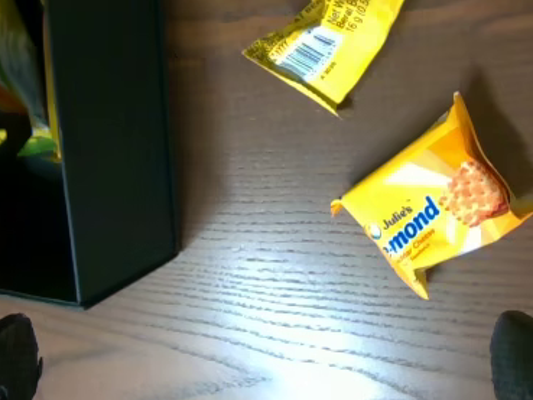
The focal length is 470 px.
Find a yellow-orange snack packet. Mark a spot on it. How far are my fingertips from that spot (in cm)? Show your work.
Where the fingertips would meet: pixel (256, 349), depth ≈ 9.5 cm
Yellow-orange snack packet: pixel (432, 207), depth ≈ 19.6 cm
Ahead = object depth − fingertip depth = 19.6 − 9.5 = 10.1 cm
Right of the fingertips ≈ 7.4 cm
Down from the fingertips ≈ -2.2 cm
Distance = √(ahead² + right² + down²) = √(10.1² + 7.4² + (-2.2)²) = 12.7 cm
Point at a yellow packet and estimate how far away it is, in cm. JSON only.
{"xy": [317, 54], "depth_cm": 19.6}
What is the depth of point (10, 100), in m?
0.27
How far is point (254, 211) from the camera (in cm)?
25.8
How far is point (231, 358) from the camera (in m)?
0.28
